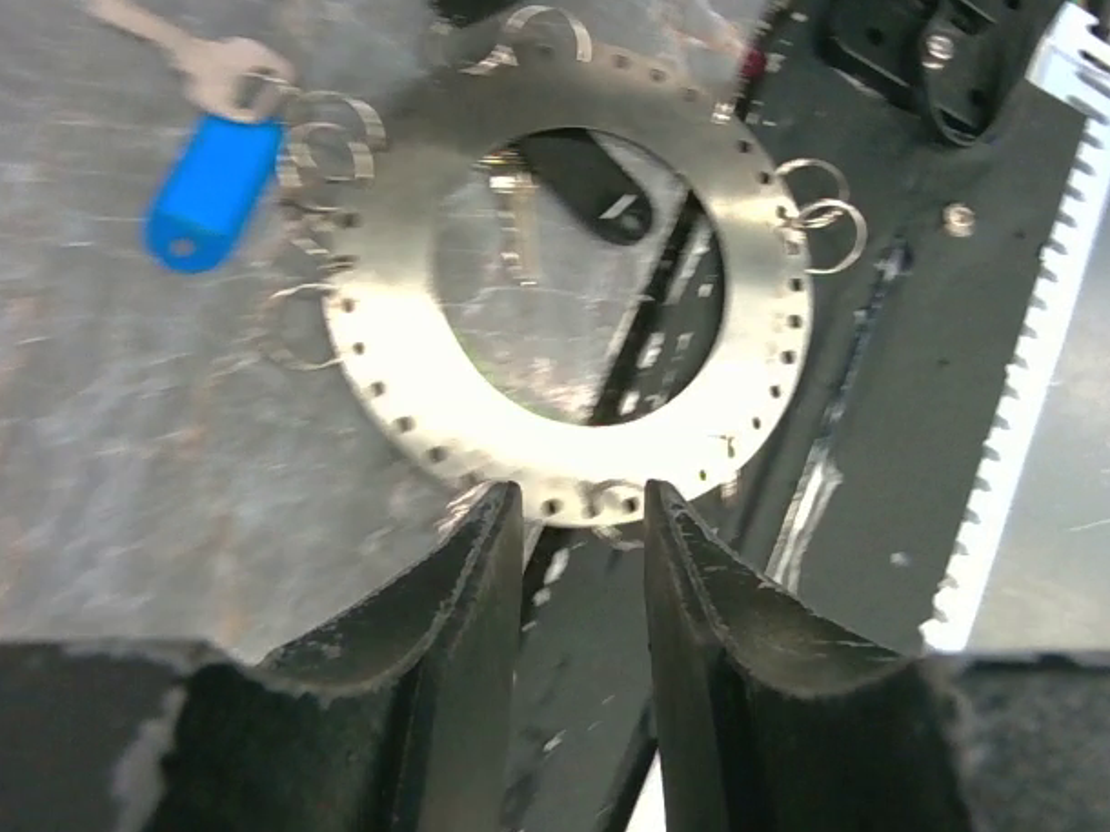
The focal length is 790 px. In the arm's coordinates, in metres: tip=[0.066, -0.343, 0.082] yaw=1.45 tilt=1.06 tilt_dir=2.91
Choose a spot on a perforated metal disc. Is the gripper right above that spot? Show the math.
Perforated metal disc: at (581, 468)
Where the gripper would land: (534, 512)
Error right in the picture ≈ 0.013 m
Error up in the picture ≈ 0.013 m
Picture right, in the arm's axes = (cos(yaw), sin(yaw)) = (cos(1.45), sin(1.45)) = (0.121, 0.993)
Picture up, in the arm's axes = (-sin(yaw), cos(yaw)) = (-0.993, 0.121)
Move = error right × picture right + error up × picture up = 0.013 × (0.121, 0.993) + 0.013 × (-0.993, 0.121) = (-0.011, 0.014) m
Goal = tip + move = (0.066, -0.343) + (-0.011, 0.014) = (0.055, -0.329) m
Distance to move = √((-0.011)² + 0.014²) = 0.018 m
Lined up (within 0.02 m)? 0.018 < 0.02, so yes
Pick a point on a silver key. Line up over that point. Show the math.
Silver key: at (217, 64)
Where the gripper would land: (534, 512)
Error right in the picture ≈ -0.087 m
Error up in the picture ≈ 0.119 m
Picture right, in the arm's axes = (cos(yaw), sin(yaw)) = (cos(1.45), sin(1.45)) = (0.121, 0.993)
Picture up, in the arm's axes = (-sin(yaw), cos(yaw)) = (-0.993, 0.121)
Move = error right × picture right + error up × picture up = -0.087 × (0.121, 0.993) + 0.119 × (-0.993, 0.121) = (-0.129, -0.072) m
Goal = tip + move = (0.066, -0.343) + (-0.129, -0.072) = (-0.063, -0.415) m
Distance to move = √((-0.129)² + (-0.072)²) = 0.148 m
Lined up to begin with (within 0.02 m)? 0.148 ≥ 0.02, so no
